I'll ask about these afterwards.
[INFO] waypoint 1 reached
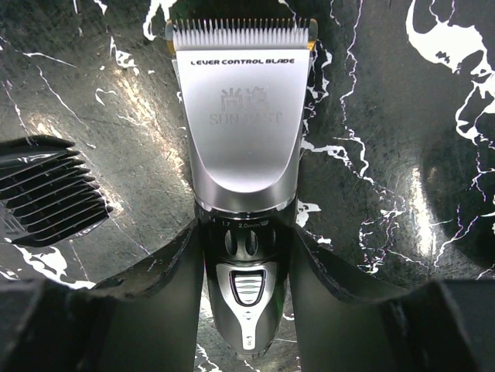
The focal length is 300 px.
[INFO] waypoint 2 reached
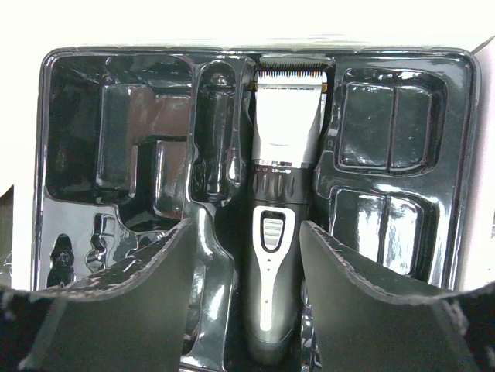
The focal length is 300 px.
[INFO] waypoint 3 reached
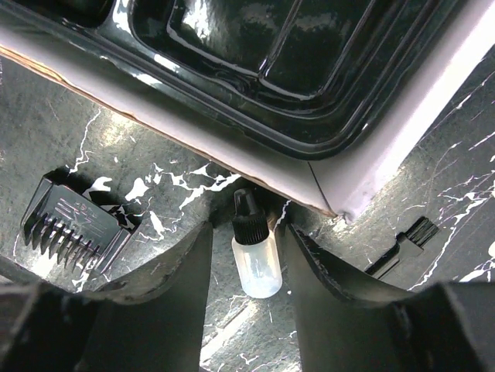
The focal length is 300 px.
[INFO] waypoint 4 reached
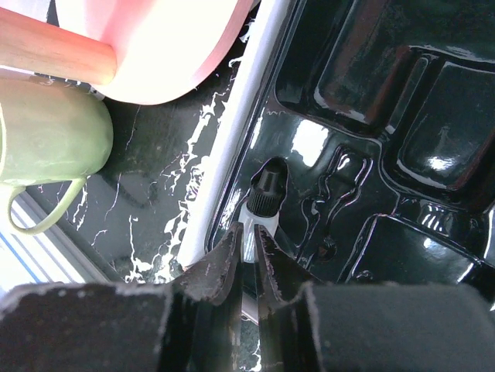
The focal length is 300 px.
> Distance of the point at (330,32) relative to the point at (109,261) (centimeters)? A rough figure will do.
28 centimetres
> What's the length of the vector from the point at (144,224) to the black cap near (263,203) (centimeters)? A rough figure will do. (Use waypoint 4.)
16 centimetres
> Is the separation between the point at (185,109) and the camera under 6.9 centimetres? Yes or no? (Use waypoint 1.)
no
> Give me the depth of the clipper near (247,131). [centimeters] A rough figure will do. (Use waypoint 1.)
10 centimetres
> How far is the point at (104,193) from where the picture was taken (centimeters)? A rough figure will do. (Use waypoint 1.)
14 centimetres
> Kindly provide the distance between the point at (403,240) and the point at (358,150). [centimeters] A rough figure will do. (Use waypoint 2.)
5 centimetres
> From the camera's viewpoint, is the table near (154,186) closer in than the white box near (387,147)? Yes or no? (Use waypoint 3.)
no
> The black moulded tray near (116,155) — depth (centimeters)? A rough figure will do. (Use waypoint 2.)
24 centimetres
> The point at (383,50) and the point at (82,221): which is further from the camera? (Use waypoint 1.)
the point at (82,221)
